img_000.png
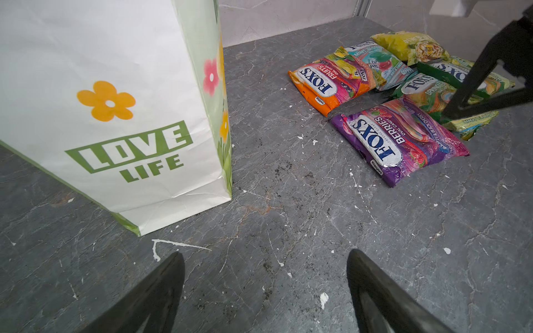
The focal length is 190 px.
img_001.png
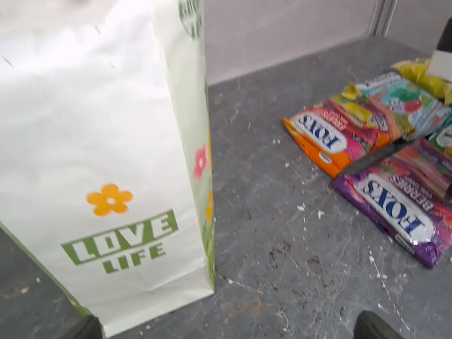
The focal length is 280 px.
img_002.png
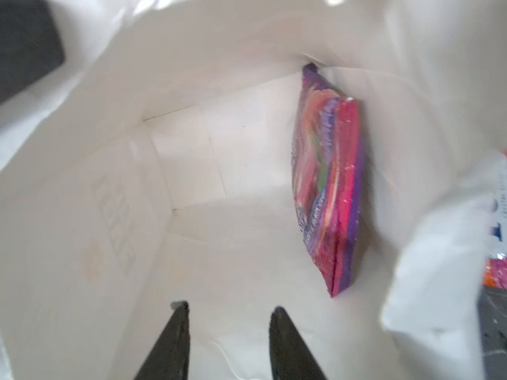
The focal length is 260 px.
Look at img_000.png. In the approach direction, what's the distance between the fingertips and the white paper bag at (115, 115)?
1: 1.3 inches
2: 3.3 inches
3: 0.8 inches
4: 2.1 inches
4
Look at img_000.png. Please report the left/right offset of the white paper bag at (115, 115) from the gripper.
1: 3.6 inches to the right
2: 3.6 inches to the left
2
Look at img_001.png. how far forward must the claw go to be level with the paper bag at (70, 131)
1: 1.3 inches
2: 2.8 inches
2
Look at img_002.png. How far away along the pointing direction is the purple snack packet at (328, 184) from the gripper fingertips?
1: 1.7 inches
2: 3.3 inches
2
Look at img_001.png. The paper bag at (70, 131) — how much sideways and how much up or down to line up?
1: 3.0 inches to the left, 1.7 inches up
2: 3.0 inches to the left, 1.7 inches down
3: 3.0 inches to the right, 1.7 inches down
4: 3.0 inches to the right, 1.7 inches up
1
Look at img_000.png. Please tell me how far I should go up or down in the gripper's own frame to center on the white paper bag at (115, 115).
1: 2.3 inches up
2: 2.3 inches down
1
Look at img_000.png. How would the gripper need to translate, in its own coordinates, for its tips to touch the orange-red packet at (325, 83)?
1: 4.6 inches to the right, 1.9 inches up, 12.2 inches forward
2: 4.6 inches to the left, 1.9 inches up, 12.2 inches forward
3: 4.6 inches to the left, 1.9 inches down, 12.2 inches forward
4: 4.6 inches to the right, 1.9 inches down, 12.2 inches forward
1
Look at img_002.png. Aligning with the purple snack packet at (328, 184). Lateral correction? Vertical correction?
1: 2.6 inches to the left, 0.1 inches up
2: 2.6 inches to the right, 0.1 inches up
2
